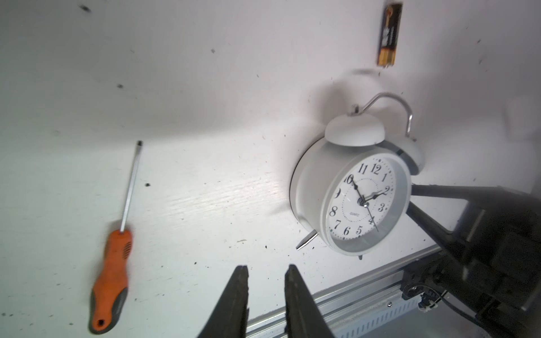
In this image, the orange-and-black screwdriver located at 112,275 sits on the gripper's left.
In this image, the depth of the alarm located at 351,199 is roughly 19.8 cm.
The straight-line distance between the gripper tips and the battery located at 388,35 is 22.4 cm.
According to the wrist camera, the orange-and-black screwdriver located at 112,275 sits relative to the claw's center line at 5.8 cm down.
